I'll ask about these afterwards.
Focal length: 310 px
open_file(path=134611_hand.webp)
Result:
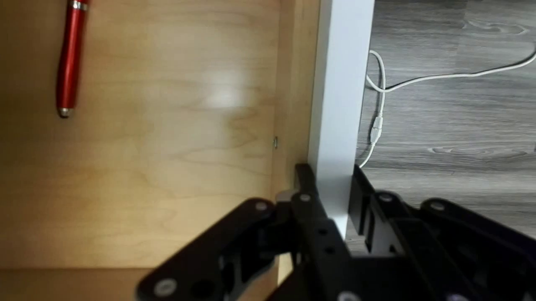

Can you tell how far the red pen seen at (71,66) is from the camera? About 21.0 centimetres from the camera.
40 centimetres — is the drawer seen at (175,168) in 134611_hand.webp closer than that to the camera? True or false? True.
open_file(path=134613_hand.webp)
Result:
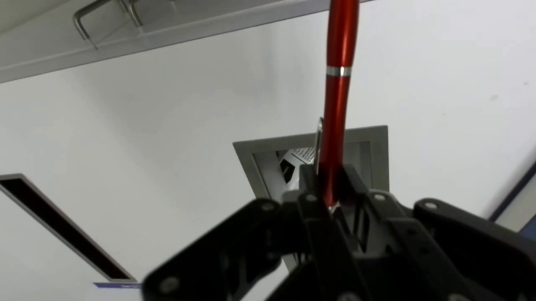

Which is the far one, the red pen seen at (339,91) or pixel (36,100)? Looks like pixel (36,100).
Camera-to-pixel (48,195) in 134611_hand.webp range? Its depth is about 23.8 centimetres.
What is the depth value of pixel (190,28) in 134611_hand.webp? 21.8 centimetres or so.
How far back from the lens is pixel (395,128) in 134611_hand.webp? It's 102.7 centimetres away.
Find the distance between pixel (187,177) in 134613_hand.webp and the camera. It's about 40.1 centimetres away.
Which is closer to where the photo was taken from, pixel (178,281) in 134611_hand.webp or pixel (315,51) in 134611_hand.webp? Going with pixel (178,281) in 134611_hand.webp.
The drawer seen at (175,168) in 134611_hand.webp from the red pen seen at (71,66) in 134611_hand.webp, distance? 10.0 centimetres or so.
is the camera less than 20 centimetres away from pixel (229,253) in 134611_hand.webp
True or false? True.
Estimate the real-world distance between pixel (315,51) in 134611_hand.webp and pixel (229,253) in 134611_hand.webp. That's roughly 9.4 centimetres.
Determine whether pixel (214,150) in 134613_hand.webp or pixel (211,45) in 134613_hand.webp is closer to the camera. Pretty sure it's pixel (211,45) in 134613_hand.webp.
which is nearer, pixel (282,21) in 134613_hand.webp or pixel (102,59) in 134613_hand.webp Closer: pixel (282,21) in 134613_hand.webp
